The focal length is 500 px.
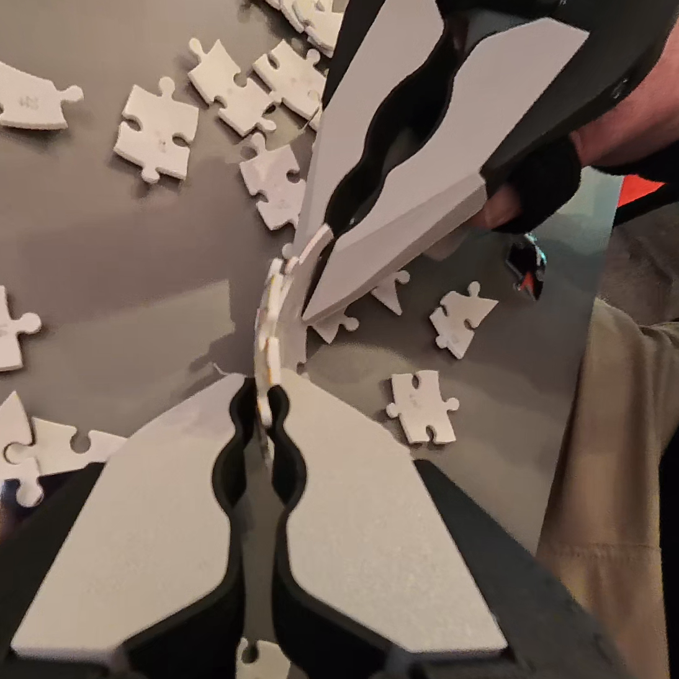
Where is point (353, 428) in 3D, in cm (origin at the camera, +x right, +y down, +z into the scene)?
(0.2, 1.9, 10.3)

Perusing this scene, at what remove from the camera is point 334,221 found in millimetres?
169

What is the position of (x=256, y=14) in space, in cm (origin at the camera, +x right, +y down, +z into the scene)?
(-3.8, -13.3, 23.0)

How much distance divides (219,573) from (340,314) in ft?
0.455

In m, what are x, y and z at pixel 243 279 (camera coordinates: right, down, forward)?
(-0.036, -0.020, 0.179)

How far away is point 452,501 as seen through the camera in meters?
0.086

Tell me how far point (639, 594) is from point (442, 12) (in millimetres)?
257

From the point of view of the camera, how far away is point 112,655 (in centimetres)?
5.3

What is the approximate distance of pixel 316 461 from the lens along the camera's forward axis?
0.092 m

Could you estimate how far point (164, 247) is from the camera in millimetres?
164

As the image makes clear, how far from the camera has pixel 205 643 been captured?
0.203 feet

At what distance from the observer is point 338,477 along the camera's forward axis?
0.088m

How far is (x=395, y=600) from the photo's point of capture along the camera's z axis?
0.066 metres

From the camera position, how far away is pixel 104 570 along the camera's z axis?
0.064m
